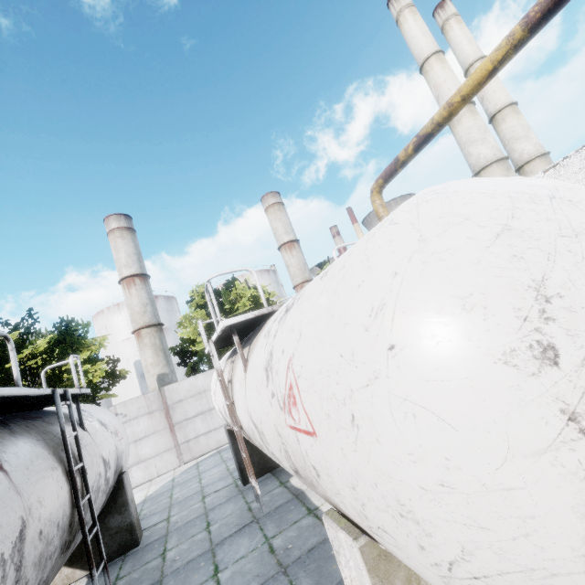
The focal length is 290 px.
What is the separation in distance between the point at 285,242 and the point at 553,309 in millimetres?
71642

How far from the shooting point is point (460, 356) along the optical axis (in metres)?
1.36

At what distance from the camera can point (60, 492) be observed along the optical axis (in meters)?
4.20

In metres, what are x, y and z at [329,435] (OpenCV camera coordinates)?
(0.25, 0.98, 2.00)

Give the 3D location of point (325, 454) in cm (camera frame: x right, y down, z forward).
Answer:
(24, 117, 211)

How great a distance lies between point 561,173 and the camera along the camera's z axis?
672 inches

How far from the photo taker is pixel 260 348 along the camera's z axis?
4.05 meters

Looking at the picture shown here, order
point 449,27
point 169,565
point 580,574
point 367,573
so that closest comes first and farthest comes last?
point 580,574
point 367,573
point 169,565
point 449,27

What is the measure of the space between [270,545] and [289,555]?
0.63 meters

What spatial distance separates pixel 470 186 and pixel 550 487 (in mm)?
1732

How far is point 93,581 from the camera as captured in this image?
4305 mm

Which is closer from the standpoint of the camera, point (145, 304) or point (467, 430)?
point (467, 430)

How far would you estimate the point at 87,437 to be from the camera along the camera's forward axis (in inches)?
241

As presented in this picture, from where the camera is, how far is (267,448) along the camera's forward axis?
427cm

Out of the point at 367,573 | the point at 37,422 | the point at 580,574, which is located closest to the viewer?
the point at 580,574

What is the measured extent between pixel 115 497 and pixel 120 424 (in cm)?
205

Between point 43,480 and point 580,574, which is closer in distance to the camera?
point 580,574

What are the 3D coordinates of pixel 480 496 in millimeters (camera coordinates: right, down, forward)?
(817, 888, 1271)

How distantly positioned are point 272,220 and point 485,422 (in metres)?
75.2

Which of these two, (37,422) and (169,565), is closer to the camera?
(37,422)

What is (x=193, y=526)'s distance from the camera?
24.2 ft

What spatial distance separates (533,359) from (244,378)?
405cm

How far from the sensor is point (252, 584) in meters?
4.70
